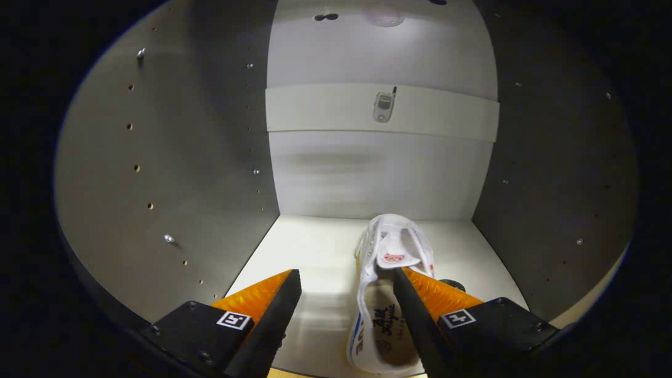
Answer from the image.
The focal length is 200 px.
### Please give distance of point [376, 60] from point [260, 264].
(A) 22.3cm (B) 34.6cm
B

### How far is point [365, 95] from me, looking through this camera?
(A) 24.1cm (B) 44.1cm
A

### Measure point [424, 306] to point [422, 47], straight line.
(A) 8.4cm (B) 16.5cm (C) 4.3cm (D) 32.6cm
D

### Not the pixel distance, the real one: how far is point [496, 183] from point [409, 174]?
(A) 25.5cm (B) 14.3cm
B

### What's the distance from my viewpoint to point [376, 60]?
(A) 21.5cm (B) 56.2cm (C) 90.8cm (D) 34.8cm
A

